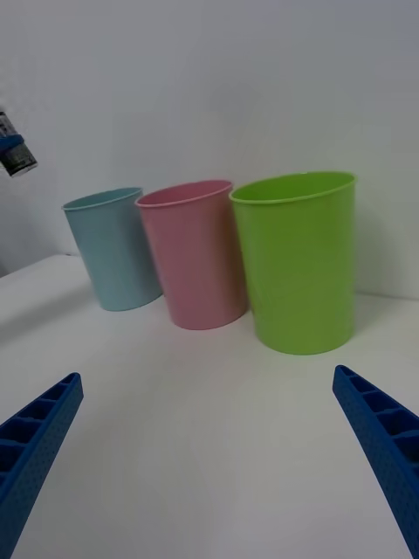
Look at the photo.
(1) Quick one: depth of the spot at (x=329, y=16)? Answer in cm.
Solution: 40.2 cm
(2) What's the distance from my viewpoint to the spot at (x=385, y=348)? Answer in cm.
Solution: 45.2 cm
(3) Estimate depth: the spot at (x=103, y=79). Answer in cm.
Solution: 66.6 cm
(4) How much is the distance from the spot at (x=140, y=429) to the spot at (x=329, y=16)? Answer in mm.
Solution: 543 mm
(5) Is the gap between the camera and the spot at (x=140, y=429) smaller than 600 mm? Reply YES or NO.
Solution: YES
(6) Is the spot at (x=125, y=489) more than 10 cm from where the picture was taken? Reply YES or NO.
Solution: YES
